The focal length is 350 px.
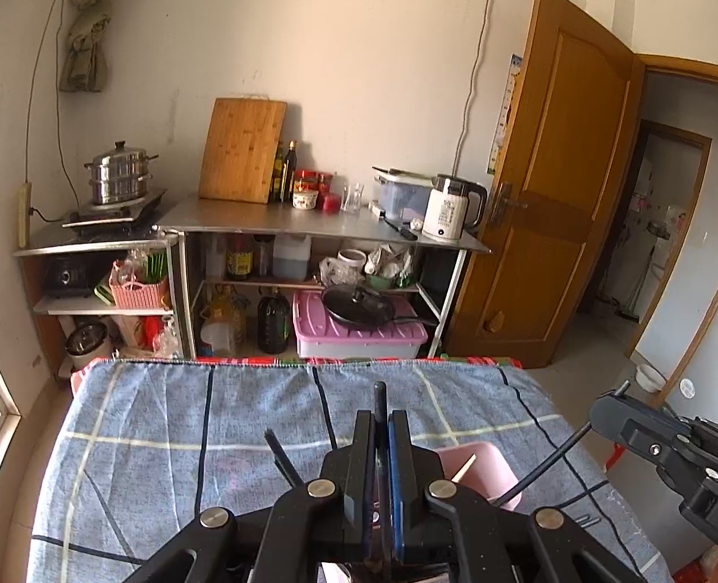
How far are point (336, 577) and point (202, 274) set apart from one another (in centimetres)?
136.3

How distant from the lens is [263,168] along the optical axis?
132.4cm

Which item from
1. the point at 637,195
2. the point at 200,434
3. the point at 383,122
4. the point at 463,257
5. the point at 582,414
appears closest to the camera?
the point at 200,434

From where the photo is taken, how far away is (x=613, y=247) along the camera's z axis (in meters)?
2.66

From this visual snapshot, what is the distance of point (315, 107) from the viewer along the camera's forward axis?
132.4cm

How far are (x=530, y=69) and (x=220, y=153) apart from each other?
1289 mm

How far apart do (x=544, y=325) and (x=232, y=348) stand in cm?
160.4

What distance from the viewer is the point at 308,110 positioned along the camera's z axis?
1325 millimetres

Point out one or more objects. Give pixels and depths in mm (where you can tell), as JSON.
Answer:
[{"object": "black chopstick", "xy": [380, 404]}, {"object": "table", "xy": [164, 416], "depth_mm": 382}, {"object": "pink box", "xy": [483, 459], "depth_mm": 258}]

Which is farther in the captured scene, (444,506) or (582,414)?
(582,414)

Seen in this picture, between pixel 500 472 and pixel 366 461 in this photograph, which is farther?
pixel 500 472

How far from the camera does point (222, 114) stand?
48.05 inches

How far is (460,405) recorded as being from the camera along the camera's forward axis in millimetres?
493

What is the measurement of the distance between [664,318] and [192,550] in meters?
3.02

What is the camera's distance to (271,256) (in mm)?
1458

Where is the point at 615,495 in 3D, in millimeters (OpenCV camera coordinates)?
(374, 289, 333)

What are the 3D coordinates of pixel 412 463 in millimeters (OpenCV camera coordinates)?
(14, 47, 85)

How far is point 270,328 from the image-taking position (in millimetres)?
1584
